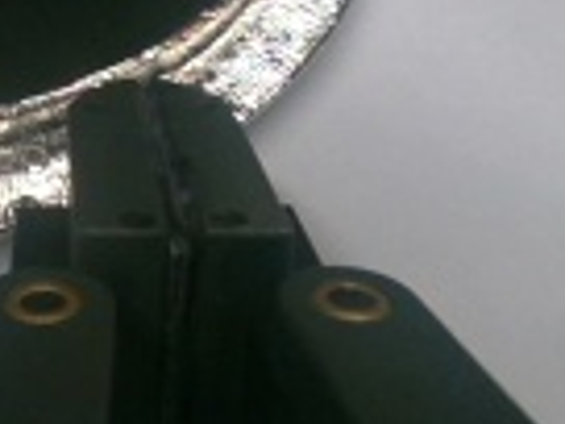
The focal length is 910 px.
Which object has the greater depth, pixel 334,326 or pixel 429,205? pixel 429,205
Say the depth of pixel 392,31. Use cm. 13.6 cm
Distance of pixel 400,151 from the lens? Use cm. 12.8 cm
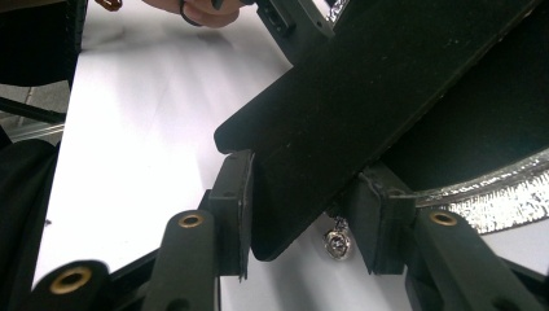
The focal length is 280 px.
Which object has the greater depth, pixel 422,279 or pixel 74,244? pixel 74,244
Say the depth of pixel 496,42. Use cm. 7.7 cm
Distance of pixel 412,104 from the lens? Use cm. 7.8 cm
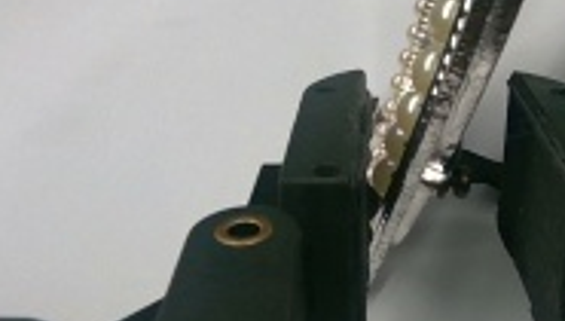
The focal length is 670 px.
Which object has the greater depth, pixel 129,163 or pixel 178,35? pixel 178,35
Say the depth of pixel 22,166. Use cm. 26.6 cm
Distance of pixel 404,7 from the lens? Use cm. 26.7 cm
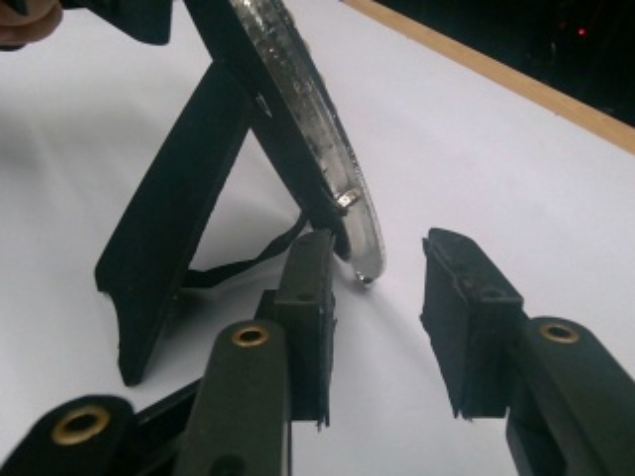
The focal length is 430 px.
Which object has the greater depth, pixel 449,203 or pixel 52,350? pixel 449,203
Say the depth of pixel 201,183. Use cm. 15.6 cm
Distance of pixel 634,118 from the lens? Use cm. 152.1 cm
